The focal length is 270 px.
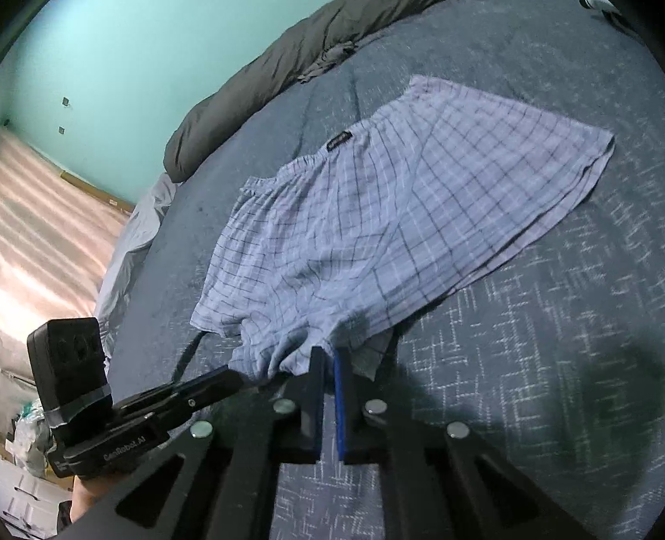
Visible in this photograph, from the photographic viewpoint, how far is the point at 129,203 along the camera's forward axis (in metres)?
1.483

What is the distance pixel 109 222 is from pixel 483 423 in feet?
7.001

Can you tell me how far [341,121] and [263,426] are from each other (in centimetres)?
38.4

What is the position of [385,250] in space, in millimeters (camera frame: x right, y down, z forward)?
(36, -13, 177)

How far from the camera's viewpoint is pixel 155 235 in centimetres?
105.5

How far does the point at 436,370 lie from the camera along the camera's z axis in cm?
12.2

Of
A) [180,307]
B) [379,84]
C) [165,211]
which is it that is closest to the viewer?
[379,84]

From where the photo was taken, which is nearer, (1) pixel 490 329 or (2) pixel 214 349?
(1) pixel 490 329

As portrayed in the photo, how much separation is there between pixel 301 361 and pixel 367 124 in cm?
25.3

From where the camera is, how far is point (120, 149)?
1.126 meters

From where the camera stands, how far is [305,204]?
11.22 inches

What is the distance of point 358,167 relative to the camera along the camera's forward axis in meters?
0.244

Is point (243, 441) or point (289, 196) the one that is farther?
point (289, 196)

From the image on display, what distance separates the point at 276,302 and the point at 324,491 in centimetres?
16.2

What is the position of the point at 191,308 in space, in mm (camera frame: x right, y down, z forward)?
(-234, 61, 392)

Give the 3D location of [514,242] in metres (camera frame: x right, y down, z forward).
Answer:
(0.101, -0.017, 0.122)

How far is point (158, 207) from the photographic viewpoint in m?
1.131

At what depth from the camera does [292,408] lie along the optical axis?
80 mm

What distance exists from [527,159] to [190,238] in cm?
63.2

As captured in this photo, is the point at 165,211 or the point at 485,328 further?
the point at 165,211

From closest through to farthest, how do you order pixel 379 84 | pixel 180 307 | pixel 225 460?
pixel 225 460
pixel 379 84
pixel 180 307

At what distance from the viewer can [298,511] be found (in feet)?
0.379

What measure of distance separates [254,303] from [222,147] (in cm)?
89.3
